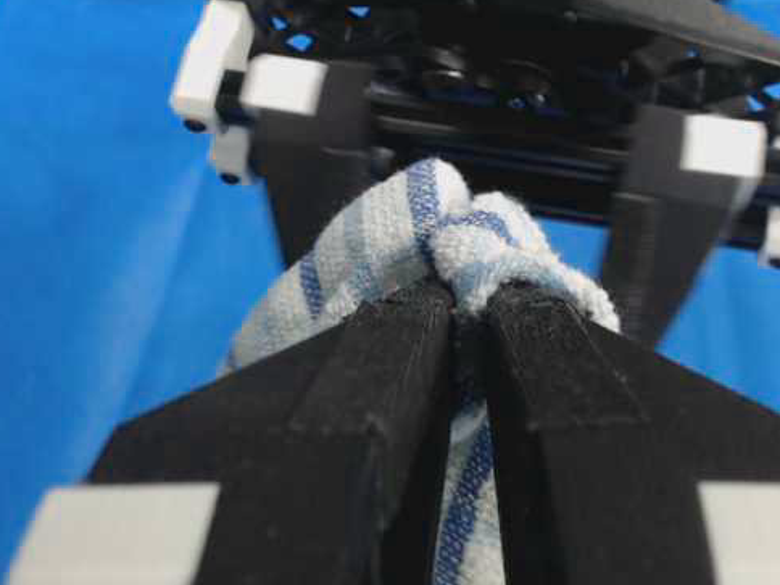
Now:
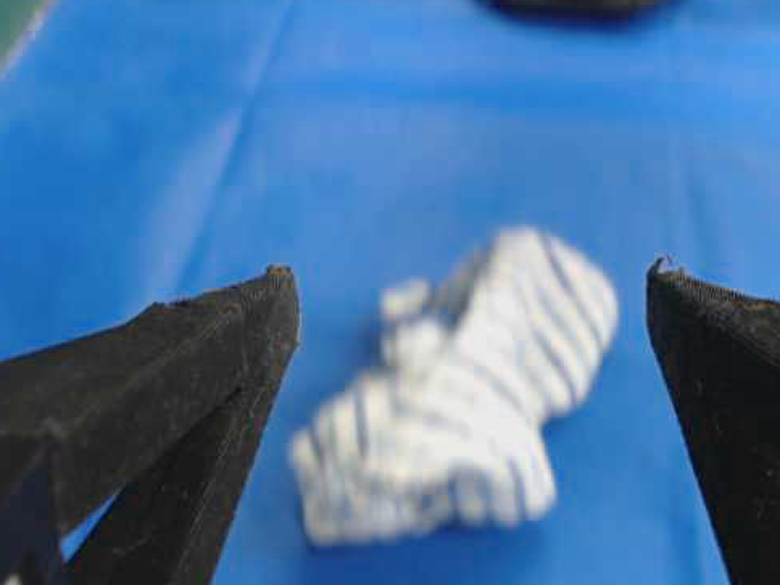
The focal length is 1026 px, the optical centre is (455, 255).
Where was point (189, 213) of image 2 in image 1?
[131, 295]
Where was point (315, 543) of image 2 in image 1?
out of view
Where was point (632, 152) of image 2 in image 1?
hidden
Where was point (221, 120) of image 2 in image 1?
[174, 166]
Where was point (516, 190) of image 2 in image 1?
hidden
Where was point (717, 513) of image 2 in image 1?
on the gripper
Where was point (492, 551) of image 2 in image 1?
out of view
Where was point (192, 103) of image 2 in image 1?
[141, 144]
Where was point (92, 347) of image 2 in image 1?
on the gripper
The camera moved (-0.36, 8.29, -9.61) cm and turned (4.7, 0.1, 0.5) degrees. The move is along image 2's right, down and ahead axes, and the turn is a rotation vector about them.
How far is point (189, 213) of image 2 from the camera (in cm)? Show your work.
Match in image 1: (131, 295)
Lens distortion: small
With the camera's turn undone = (131, 295) rotated by (-4.7, -0.1, -0.5) degrees = (128, 383)
Parallax in y = 383 - 213 = 170 px
Pixels from centre = 383 - 255 = 128 px
Depth = (focal length · move down - pixels from centre · move ahead) / parallax = (1026 · 8.29 - 128 · (-9.61)) / 170 = (8505.54 - (-1230.08)) / 170 = 9735.62 / 170 = 57.3 cm
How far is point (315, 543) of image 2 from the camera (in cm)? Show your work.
Match in image 1: out of view, so can't triangulate
Estimated depth ≈ 42.8 cm
